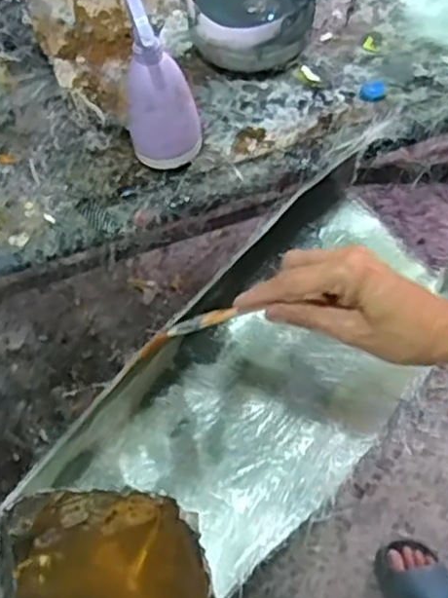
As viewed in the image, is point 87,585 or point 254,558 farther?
point 254,558

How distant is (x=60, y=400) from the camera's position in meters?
1.448

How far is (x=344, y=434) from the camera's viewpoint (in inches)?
22.44

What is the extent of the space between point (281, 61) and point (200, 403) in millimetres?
512

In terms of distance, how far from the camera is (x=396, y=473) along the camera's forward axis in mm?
1386

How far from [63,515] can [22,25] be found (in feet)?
2.485

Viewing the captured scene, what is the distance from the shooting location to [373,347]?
0.476 m

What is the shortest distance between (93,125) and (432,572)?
38.23 inches

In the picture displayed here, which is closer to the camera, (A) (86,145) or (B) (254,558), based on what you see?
(B) (254,558)

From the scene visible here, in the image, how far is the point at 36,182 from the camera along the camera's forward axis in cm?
84.0

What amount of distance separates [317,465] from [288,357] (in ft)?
0.279

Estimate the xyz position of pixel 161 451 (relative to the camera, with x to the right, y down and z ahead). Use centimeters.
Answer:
(-5.1, 12.0, 57.2)

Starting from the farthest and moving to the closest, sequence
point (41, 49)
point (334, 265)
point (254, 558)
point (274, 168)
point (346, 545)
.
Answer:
point (346, 545)
point (41, 49)
point (274, 168)
point (254, 558)
point (334, 265)

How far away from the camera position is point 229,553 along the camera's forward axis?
0.544 meters

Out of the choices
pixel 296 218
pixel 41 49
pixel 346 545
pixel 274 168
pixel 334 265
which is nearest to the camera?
pixel 334 265

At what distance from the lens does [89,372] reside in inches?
58.91

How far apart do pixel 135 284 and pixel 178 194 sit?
29.95 inches

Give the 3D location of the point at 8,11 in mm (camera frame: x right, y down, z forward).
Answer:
(-319, -425, 967)

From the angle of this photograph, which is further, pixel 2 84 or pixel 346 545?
pixel 346 545

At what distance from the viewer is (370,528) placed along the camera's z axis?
52.63 inches

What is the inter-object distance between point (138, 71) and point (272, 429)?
15.59 inches

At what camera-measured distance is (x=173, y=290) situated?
1.569 m

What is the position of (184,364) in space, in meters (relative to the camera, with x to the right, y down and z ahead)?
(-0.033, 0.053, 0.584)
